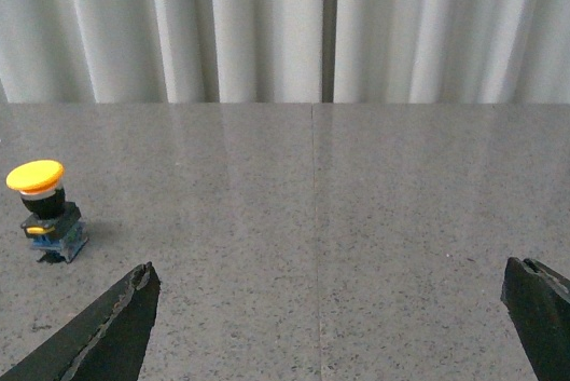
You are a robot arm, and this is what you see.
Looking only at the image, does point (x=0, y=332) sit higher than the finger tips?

no

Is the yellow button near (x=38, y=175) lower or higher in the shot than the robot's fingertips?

higher

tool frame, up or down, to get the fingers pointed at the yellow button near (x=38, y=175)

down

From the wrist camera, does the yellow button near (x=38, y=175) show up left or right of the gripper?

left

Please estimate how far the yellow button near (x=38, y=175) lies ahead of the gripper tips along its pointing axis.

20.3 centimetres

